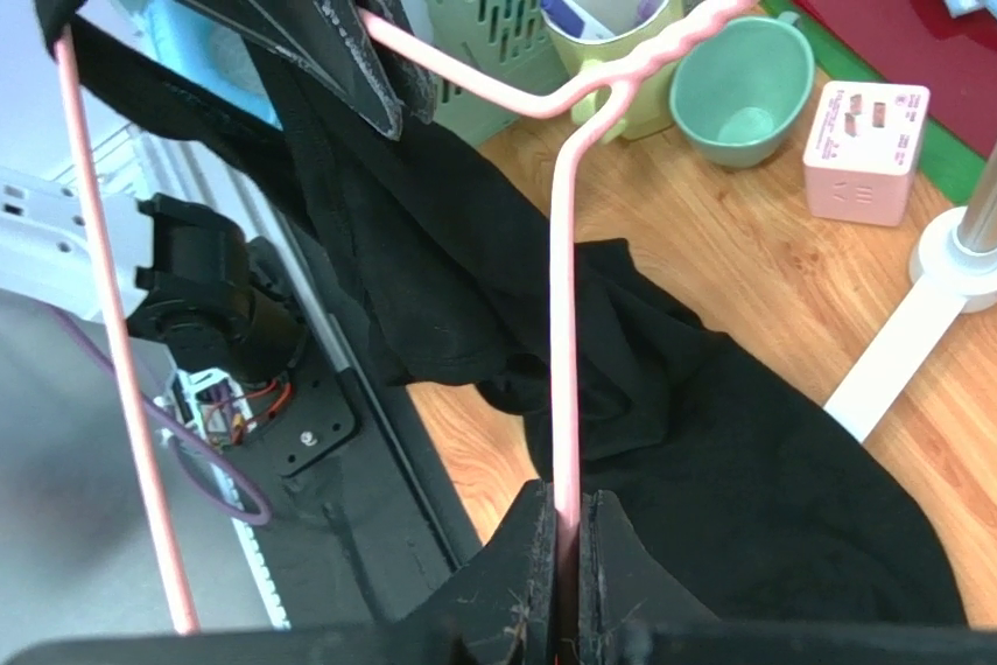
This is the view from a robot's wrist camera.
Input: Do you know how wide the pink cube is? Tell me briefly.
Output: I'd say 6.1 centimeters.
Input: Okay, the pink cube versus the green cup: which one's closer to the camera? Tell me briefly.
Output: It looks like the pink cube is nearer.
Input: Roughly how far is the green cup at (745,77) from the pink cube at (870,112) in the actual scene? Tell me briefly.
Output: Close to 10.4 centimeters.
